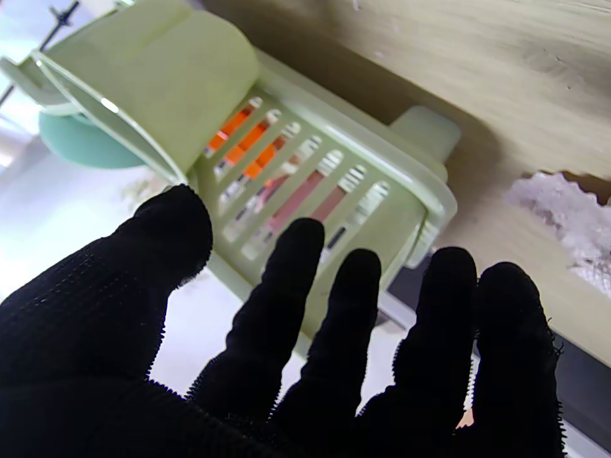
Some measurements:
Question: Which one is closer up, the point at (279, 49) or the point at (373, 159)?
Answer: point at (373, 159)

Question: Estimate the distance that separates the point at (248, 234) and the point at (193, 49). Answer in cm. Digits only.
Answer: 12.6

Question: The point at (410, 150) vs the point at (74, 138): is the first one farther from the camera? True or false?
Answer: false

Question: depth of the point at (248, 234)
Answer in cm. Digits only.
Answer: 23.9

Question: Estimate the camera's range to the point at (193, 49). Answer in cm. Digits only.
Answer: 22.7

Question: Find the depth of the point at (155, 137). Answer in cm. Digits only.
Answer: 20.4

